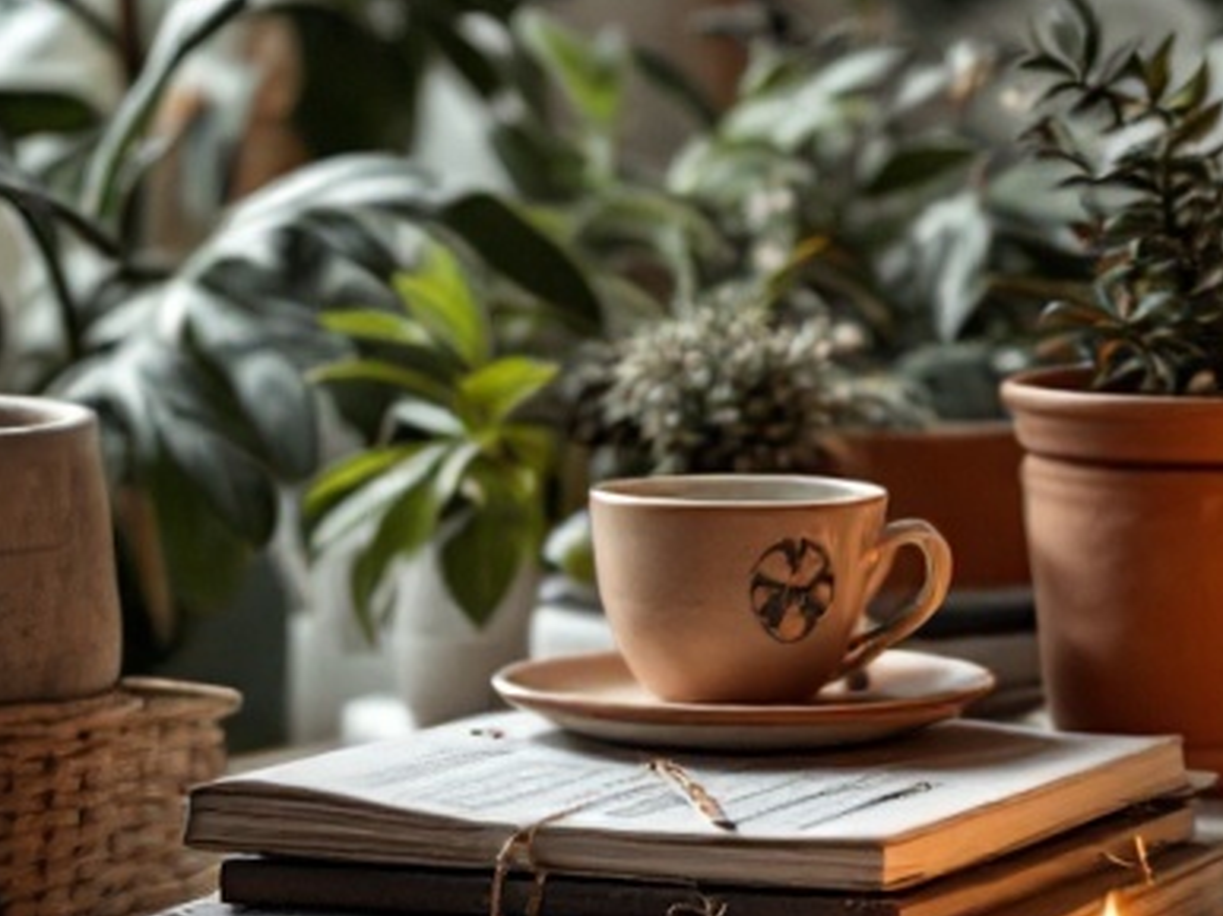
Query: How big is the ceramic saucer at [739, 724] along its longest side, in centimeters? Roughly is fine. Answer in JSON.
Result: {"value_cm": 15}
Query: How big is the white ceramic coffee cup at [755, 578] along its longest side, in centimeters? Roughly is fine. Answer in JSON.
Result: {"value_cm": 11}
